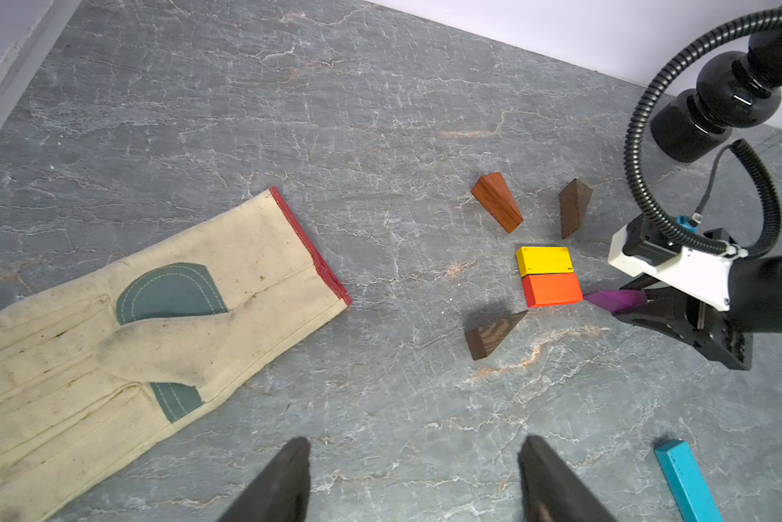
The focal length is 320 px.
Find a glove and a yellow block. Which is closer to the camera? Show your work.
Glove: pixel (132, 348), depth ≈ 22.2 cm
Yellow block: pixel (539, 259), depth ≈ 34.5 cm
Compare the depths: 22.2 < 34.5
Answer: glove
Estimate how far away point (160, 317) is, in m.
0.248
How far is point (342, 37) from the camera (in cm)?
40.8
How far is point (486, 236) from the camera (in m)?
0.357
